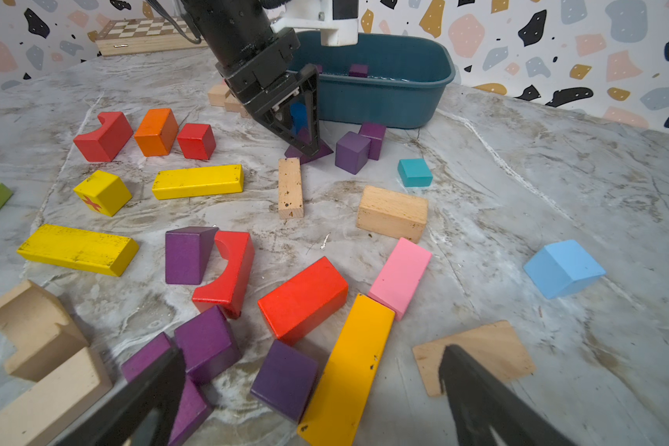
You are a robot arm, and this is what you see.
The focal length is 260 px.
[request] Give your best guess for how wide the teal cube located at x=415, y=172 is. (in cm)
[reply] 3.3 cm
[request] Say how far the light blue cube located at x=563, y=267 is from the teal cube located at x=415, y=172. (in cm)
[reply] 14.2 cm
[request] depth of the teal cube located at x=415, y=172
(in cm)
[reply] 28.7 cm
